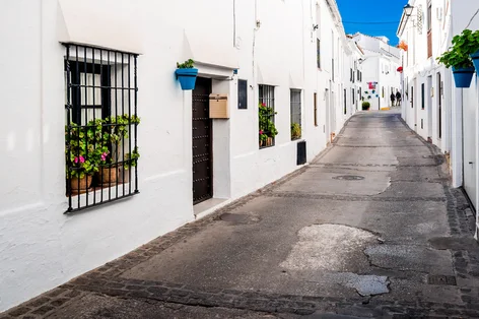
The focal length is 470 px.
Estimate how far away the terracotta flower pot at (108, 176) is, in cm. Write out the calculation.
Opposite edges: (107, 166), (107, 186)
Actual span: about 24.0 cm
Span in the image = 186 - 166 = 20 px
Depth = focal length * actual span / span in the image = 470 * 24.0 / 20 = 564.0 cm
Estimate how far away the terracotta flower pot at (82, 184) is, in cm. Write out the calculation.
Opposite edges: (70, 184), (91, 184)
Actual span: about 23.4 cm
Span in the image = 91 - 70 = 21 px
Depth = focal length * actual span / span in the image = 470 * 23.4 / 21 = 523.7 cm
